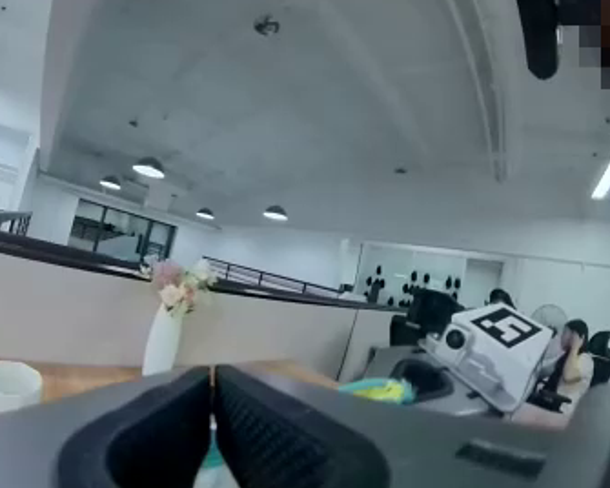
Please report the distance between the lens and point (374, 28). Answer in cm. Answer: About 238.8 centimetres.
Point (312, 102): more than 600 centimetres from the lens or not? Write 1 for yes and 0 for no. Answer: 0
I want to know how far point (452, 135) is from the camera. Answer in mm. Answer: 3985 millimetres.
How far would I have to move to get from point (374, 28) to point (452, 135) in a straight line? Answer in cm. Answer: roughly 221.0 centimetres
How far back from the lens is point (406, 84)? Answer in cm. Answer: It's 314.0 centimetres away.
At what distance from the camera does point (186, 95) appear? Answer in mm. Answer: Around 3537 millimetres.
